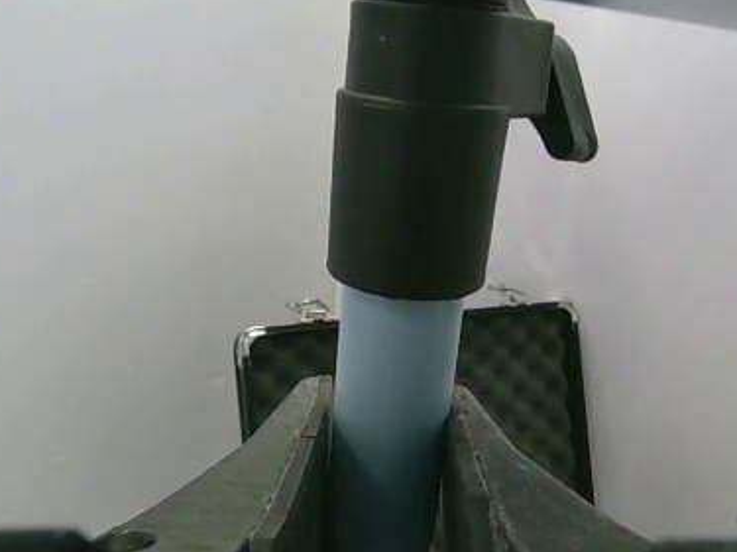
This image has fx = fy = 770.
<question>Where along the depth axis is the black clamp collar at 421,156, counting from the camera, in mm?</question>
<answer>Its depth is about 100 millimeters.</answer>
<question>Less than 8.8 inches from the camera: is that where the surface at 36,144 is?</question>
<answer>nope</answer>
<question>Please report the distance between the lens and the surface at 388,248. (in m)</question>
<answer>0.104 meters from the camera.</answer>
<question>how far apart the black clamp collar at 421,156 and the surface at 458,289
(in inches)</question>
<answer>The distance is about 0.8 inches.</answer>
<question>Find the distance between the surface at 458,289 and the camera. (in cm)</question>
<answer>Close to 10.8 centimeters.</answer>
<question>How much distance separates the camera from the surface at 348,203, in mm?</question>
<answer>Depth: 105 millimeters.</answer>
